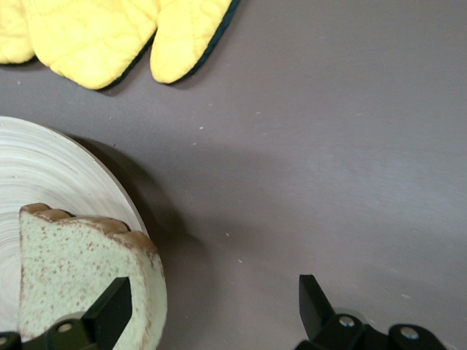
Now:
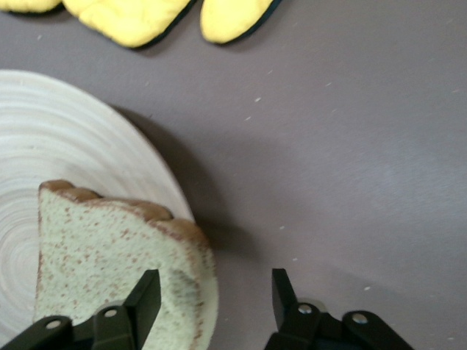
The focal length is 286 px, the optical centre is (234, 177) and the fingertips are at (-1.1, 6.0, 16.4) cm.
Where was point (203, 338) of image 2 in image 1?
[153, 329]
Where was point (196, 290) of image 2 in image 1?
[144, 288]
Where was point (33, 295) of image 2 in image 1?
[17, 304]
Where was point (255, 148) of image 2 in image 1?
[202, 168]
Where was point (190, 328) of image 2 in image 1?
[142, 320]
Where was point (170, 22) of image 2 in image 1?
[125, 68]
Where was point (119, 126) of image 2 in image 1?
[83, 157]
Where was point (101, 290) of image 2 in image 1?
[73, 294]
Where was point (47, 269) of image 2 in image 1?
[28, 280]
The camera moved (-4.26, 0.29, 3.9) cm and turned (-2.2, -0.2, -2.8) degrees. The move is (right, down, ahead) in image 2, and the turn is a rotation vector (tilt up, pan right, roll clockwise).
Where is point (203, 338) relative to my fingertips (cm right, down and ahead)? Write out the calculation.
In image 1: (153, 329)
Lens distortion: small
Without the rotation = (153, 329) rotated by (2.2, 0.2, 2.8) degrees = (149, 311)
Shift in x = 149 - 203 = -54 px
Pixels from centre = 149 - 234 = -85 px
Depth = (focal length * move right - pixels from centre * move ahead) / shift = (286 * (-4.26) - (-85) * 3.9) / (-54) = (-1218.36 - (-331.5)) / (-54) = -886.86 / (-54) = 16.4 cm
Right of the camera = (x - centre x) * depth / focal length = (203 - 234) * 16.4 / 286 = -1.8 cm
Down from the camera = (y - centre y) * depth / focal length = (338 - 177) * 16.4 / 286 = 9.2 cm
Offset = (right, down, depth) - fingertips = (-1.8, 9.2, 16.4) - (-1.1, 6.0, 16.4) = (-0.7, 3.2, 0.0) cm
Is that point where the fingertips would close? no
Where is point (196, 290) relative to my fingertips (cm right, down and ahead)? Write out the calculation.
In image 1: (144, 288)
Lens distortion: small
Without the rotation = (144, 288) rotated by (2.2, 0.2, 2.8) degrees = (141, 271)
Shift in x = 141 - 196 = -55 px
Pixels from centre = 141 - 234 = -93 px
Depth = (focal length * move right - pixels from centre * move ahead) / shift = (286 * (-4.26) - (-93) * 3.9) / (-55) = (-1218.36 - (-362.7)) / (-55) = -855.66 / (-55) = 15.6 cm
Right of the camera = (x - centre x) * depth / focal length = (196 - 234) * 15.6 / 286 = -2.1 cm
Down from the camera = (y - centre y) * depth / focal length = (290 - 177) * 15.6 / 286 = 6.2 cm
Offset = (right, down, depth) - fingertips = (-2.1, 6.2, 15.6) - (-1.1, 6.0, 16.4) = (-1.0, 0.2, -0.8) cm
Is that point where the fingertips would close? yes
